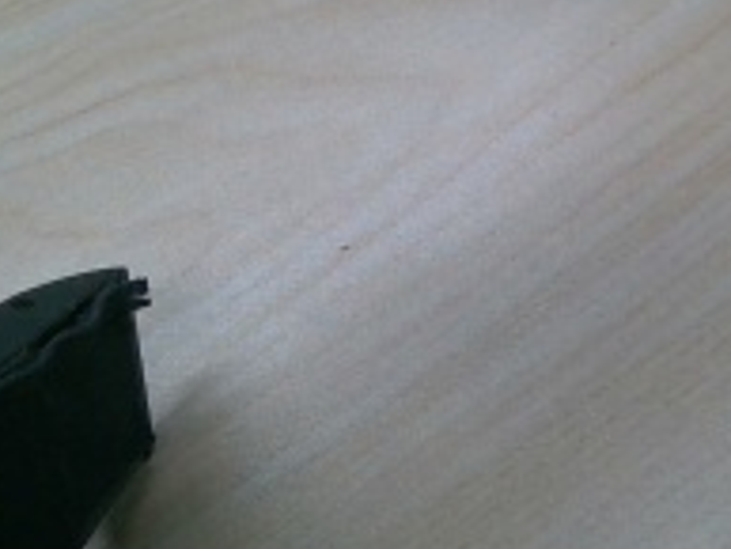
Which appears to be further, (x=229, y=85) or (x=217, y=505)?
(x=229, y=85)

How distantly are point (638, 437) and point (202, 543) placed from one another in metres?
0.052

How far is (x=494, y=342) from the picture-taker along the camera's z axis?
10.2 cm

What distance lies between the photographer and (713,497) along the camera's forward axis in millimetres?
91

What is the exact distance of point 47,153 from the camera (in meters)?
0.122

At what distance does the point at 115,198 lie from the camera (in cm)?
11.8

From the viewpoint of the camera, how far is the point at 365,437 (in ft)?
0.327

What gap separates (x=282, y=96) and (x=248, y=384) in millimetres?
43

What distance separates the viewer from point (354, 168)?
11.5 cm

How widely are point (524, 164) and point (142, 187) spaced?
0.053 m

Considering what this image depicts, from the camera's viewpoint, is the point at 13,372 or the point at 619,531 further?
the point at 619,531

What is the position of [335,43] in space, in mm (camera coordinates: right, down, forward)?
(-4, -35, 125)

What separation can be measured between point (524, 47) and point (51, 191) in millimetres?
70

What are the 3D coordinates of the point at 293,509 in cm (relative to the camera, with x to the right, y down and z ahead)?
(-0.8, 2.7, 9.7)

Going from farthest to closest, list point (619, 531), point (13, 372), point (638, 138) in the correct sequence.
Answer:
point (638, 138), point (619, 531), point (13, 372)

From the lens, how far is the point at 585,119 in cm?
11.4

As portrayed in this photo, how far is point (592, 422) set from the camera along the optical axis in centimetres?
9.7

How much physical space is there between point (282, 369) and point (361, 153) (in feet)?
0.107

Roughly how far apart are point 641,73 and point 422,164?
0.036m

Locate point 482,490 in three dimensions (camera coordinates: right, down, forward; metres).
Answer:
(0.014, 0.025, 0.095)

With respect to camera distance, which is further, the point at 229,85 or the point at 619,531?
the point at 229,85

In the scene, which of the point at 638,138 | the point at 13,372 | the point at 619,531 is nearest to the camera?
the point at 13,372

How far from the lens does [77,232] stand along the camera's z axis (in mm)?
116
